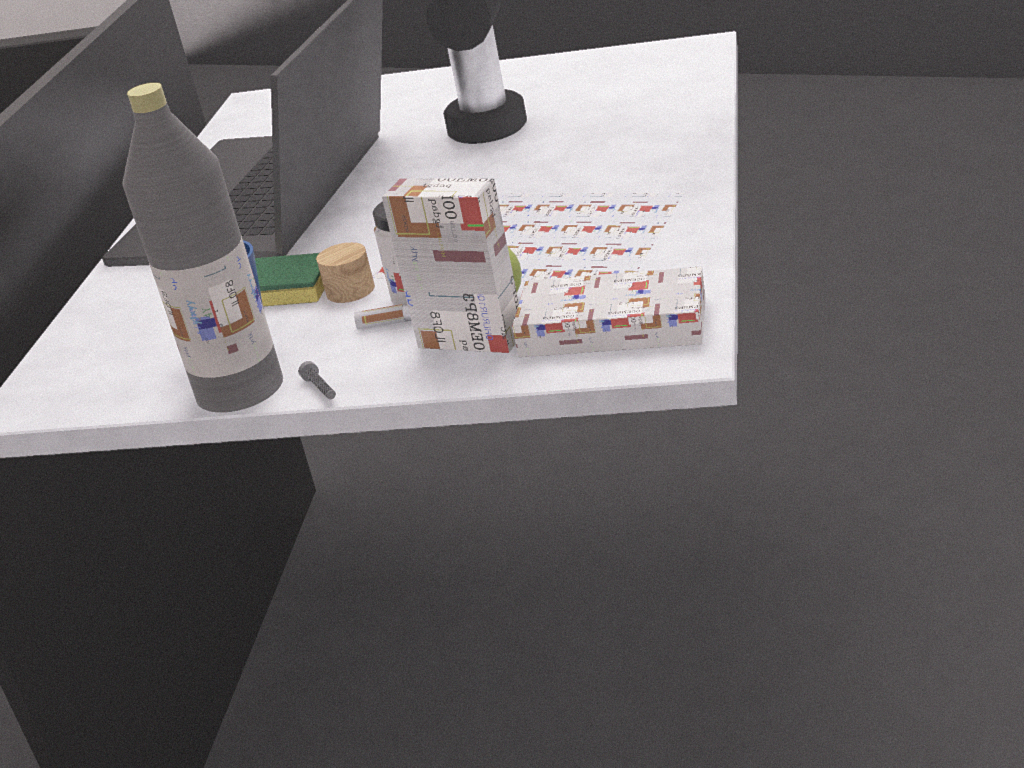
[request] Estimate depth: the bottle at (198, 259). Answer in feet.
[reply] Around 4.3 feet
[request] Depth to the battery at (382, 316), please. Answer in feet.
[reply] Around 4.8 feet
[request] What distance is the laptop at (305, 136) from the camera at? Answer in feet.
[reply] Around 5.4 feet
[request] Please give distance of the laptop at (305, 136) from the bolt at (313, 376). Answer in feet.
[reply] Around 1.3 feet
